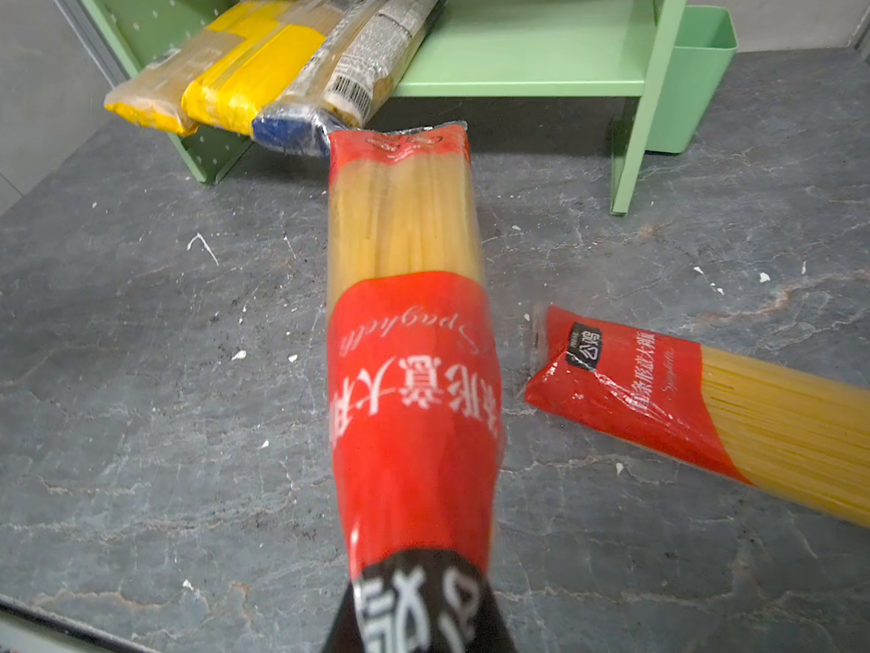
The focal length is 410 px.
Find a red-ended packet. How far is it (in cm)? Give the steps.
Pixel: (615, 390)
Edge pixels: (766, 489), (805, 374)
Size in the image = √((805 − 766)² + (489 − 374)²) = 121 px
True size ≈ 7.8 cm
Distance from the camera = focal length × true size ÷ size in the image = 410 × 7.8 ÷ 121 = 26.4 cm
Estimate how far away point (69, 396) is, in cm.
37.0
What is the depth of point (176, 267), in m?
0.452
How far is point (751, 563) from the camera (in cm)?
23.0
